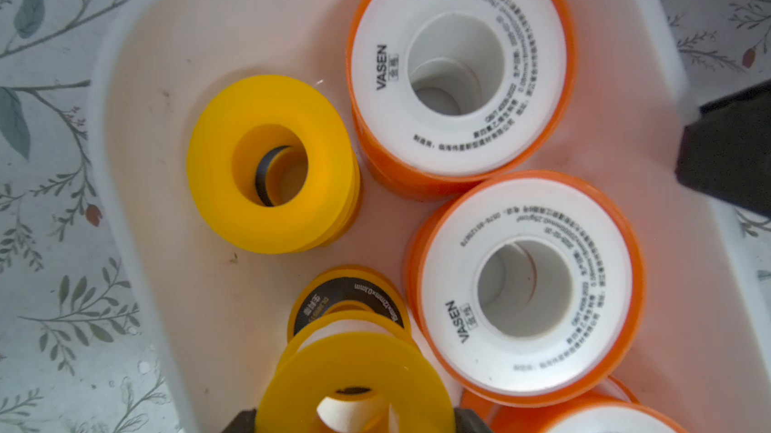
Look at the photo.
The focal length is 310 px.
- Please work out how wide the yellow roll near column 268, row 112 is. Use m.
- roughly 0.057 m
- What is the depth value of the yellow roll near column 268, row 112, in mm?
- That's 109 mm.
